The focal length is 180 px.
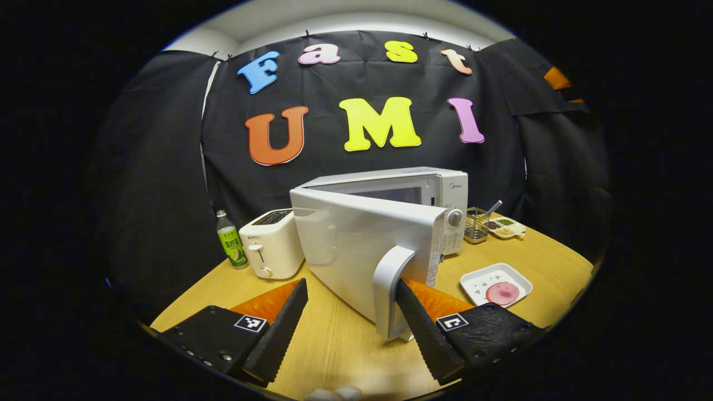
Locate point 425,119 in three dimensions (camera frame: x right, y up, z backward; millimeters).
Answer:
(337, 445, -708)

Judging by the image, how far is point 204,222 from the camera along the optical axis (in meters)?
0.598

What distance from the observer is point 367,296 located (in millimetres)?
214

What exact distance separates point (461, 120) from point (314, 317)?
102.2 centimetres

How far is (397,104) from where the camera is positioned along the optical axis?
0.693 m

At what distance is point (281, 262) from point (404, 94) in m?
0.909

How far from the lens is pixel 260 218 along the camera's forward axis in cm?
46.0

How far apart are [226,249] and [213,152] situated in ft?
1.845

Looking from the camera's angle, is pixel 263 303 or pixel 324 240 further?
pixel 324 240

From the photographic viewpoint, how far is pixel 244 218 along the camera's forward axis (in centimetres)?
71.9

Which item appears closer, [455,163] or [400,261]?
[400,261]

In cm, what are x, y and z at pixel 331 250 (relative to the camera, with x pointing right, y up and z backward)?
(-3.5, -8.4, -26.2)

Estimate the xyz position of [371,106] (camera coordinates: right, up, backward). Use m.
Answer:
(0.079, 0.495, -0.694)

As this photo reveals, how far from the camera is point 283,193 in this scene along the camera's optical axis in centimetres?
71.5

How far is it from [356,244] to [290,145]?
0.649 metres

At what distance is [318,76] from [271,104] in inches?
10.88

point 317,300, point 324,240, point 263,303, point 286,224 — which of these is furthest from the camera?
point 286,224

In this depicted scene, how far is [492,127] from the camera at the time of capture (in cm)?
66.7

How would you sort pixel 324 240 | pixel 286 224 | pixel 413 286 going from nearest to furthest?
pixel 413 286, pixel 324 240, pixel 286 224

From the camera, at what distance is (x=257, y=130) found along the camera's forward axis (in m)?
0.651

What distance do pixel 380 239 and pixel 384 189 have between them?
224 millimetres

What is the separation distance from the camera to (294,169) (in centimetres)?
70.8

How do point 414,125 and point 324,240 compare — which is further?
point 414,125
